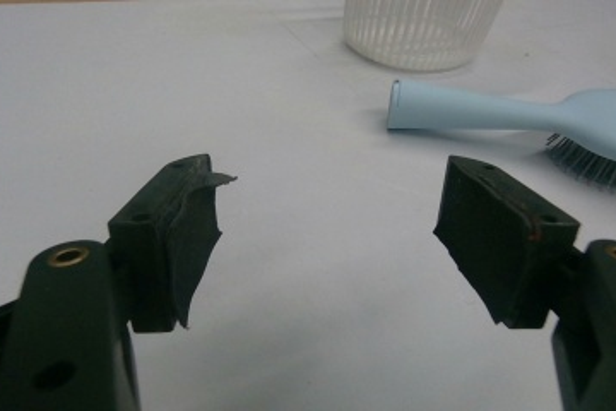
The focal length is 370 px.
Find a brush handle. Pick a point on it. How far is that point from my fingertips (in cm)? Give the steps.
Where the fingertips would meet: pixel (326, 189), depth: about 10.8 cm
Brush handle: pixel (432, 107), depth: about 22.8 cm
Forward = object depth - fingertip depth = 22.8 - 10.8 = 12.0 cm
Right of the fingertips: about 7.0 cm
Down from the fingertips: about -5.6 cm
Straight-line distance = sqrt(forward^2 + right^2 + down^2) = sqrt(12.0^2 + 7.0^2 + (-5.6)^2) = 15.0 cm
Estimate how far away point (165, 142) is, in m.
0.216
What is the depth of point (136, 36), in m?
0.309
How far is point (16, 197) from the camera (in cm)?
17.6
